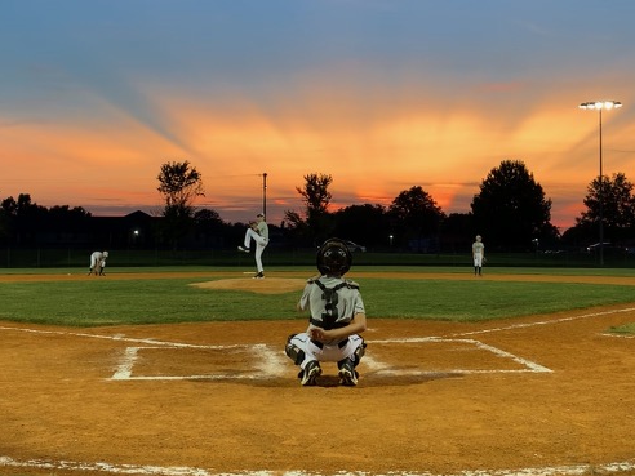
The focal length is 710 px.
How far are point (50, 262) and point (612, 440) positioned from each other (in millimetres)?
58449

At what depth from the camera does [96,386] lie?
9127 mm

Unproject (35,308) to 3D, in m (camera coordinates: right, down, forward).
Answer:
(-7.53, 1.90, 19.43)

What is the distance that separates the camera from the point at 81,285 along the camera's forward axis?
29723 mm

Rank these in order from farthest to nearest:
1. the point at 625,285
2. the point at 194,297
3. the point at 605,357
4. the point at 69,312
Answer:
the point at 625,285 > the point at 194,297 > the point at 69,312 > the point at 605,357

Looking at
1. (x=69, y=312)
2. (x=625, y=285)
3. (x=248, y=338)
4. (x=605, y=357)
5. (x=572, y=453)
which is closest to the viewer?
(x=572, y=453)

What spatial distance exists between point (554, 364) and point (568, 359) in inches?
25.4

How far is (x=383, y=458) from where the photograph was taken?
5.89 metres

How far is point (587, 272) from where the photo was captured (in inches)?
1807

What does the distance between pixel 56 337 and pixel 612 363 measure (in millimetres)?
10248

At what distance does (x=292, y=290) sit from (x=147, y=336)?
9.29m

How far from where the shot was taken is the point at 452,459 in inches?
230

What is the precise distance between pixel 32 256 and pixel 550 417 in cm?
5844

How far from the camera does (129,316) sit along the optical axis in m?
17.6

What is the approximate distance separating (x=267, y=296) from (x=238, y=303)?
2594mm

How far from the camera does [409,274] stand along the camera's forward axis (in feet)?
144

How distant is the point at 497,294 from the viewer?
78.0ft

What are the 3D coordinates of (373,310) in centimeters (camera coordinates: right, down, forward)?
(151, 194, 1906)

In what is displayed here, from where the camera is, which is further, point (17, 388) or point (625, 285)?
point (625, 285)

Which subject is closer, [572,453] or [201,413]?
[572,453]

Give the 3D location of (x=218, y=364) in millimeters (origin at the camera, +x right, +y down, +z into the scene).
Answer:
(-1482, 1905, 10818)

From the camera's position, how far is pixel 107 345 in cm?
1308

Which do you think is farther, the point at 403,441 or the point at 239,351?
the point at 239,351
